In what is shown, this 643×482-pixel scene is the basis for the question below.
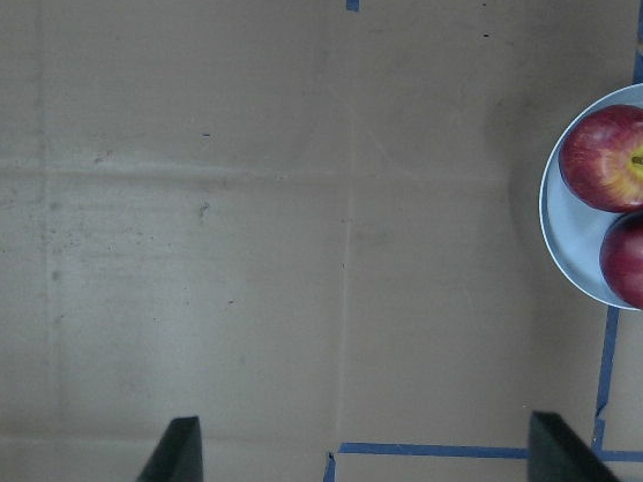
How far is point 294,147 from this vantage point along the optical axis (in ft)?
1.426

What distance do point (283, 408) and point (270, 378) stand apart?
2.9cm

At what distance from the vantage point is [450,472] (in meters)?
0.478

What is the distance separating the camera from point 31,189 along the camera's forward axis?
1.438 feet

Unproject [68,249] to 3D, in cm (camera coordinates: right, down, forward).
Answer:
(-21.0, 0.7, 44.6)

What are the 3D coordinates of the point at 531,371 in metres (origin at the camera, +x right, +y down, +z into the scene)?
(0.183, 0.114, 0.464)

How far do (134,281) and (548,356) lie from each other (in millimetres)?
360

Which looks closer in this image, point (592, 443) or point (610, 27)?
point (610, 27)

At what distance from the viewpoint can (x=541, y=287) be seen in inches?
17.84

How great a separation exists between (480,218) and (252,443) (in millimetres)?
278

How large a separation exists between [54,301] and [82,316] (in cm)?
2.6

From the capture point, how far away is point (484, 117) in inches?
16.98

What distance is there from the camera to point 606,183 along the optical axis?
375 millimetres

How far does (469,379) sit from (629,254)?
16.6 centimetres

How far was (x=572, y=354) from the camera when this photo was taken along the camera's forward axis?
46.2 centimetres

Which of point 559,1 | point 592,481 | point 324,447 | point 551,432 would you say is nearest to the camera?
point 592,481

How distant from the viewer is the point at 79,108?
1.407 feet

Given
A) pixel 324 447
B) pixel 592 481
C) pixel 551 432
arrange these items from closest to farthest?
1. pixel 592 481
2. pixel 551 432
3. pixel 324 447

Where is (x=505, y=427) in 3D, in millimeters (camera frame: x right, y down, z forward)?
(162, 164, 472)

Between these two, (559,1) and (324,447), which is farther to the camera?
(324,447)

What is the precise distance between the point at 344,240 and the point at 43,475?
1.116ft

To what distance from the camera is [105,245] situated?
44.6 centimetres

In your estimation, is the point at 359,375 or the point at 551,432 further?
the point at 359,375
